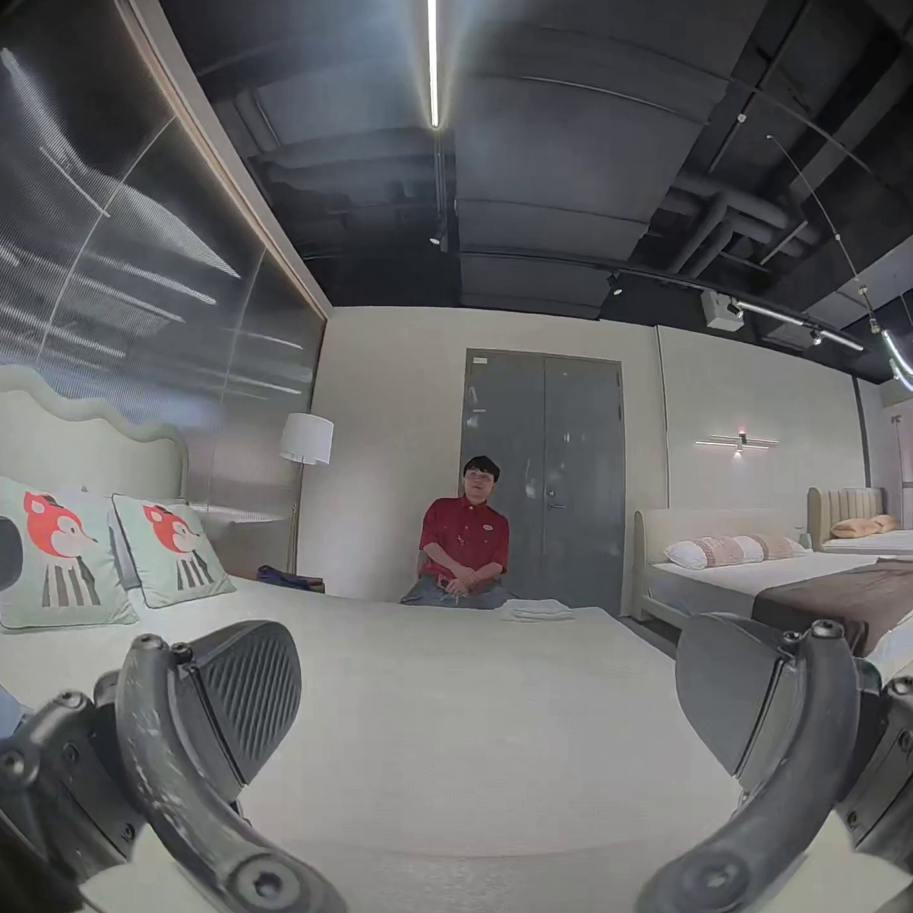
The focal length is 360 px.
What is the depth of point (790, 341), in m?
3.24
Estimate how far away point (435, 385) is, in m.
3.13
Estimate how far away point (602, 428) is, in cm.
312.9
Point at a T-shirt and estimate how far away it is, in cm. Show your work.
Location: (470, 532)
Opposite edges: (423, 519), (508, 546)
Span in pixels = √((508 − 423)² + (546 − 519)²) = 89 px
Actual span ≈ 48.1 cm
Distance = focal length × actual span ÷ span in pixels = 360 × 48.1 ÷ 89 = 194.6 cm
